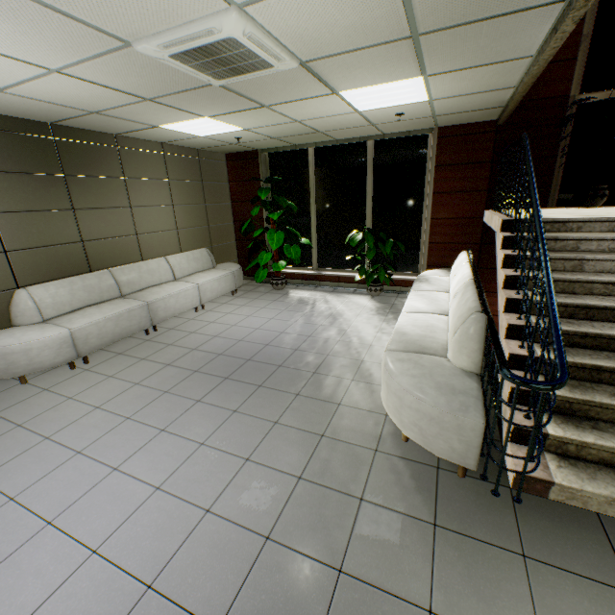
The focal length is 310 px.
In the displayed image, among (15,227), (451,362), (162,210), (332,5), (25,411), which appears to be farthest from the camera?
(162,210)

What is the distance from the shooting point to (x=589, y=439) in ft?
7.36

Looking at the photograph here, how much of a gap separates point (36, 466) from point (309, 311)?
437 centimetres

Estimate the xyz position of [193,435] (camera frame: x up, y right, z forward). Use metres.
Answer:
(-1.23, -1.10, 2.96)

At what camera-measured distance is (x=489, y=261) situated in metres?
6.25

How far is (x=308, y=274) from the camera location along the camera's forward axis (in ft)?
26.2

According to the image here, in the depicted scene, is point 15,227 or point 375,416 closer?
point 375,416

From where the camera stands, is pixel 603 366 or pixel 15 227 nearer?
pixel 603 366

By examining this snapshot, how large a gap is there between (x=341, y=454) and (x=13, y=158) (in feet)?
18.1

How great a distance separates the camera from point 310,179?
288 inches

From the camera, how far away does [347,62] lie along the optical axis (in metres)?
2.89

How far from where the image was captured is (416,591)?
5.64 feet

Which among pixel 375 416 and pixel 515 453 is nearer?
pixel 515 453

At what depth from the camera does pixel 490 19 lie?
7.47 feet

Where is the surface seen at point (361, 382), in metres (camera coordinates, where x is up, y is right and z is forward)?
(-0.90, 0.65, 3.68)

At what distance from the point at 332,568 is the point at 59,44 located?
13.6 feet

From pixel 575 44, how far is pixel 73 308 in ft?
28.9

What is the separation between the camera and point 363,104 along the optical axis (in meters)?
4.20

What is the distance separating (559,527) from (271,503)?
6.34 feet

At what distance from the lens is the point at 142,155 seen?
5793mm

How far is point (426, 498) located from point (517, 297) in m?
2.18

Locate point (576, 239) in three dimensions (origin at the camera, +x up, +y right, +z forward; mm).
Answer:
(769, 3050, 3492)

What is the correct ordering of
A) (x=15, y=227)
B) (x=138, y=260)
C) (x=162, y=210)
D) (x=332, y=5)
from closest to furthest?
(x=332, y=5)
(x=15, y=227)
(x=138, y=260)
(x=162, y=210)
